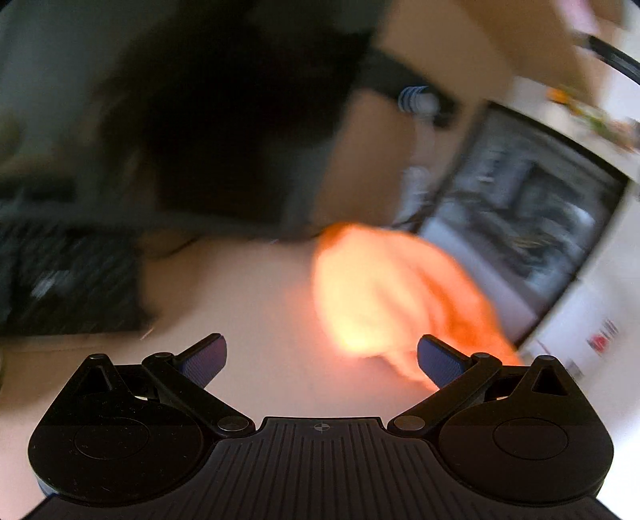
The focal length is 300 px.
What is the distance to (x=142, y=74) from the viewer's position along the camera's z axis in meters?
0.20

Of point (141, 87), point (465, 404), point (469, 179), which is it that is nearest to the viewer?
point (465, 404)

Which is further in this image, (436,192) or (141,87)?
(436,192)

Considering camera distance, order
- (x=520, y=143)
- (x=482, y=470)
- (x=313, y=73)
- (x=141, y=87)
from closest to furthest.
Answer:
(x=482, y=470) → (x=141, y=87) → (x=313, y=73) → (x=520, y=143)

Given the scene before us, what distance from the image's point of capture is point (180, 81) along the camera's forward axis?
0.706 ft

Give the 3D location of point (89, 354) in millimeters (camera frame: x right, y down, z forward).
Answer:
(-219, 82, 211)

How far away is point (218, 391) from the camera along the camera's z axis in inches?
9.97

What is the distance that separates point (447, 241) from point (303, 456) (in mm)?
628

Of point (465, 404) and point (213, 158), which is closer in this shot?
point (465, 404)

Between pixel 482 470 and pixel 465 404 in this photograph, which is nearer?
pixel 482 470

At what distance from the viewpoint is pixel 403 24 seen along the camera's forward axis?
41.2cm

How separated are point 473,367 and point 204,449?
0.268ft

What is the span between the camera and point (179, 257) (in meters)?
0.38

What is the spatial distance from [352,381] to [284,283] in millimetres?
173

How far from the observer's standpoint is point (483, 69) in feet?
1.72

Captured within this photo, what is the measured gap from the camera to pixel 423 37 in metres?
0.44

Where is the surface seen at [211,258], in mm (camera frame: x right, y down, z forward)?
(-157, -12, 407)

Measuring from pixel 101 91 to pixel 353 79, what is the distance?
0.846 ft

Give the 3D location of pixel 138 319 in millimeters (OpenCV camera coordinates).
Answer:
(-182, 52, 255)

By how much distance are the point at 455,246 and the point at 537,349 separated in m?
0.33

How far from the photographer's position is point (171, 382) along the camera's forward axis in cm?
7.5

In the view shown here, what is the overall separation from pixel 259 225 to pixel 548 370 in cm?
31.0

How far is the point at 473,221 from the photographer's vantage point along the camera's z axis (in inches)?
22.27
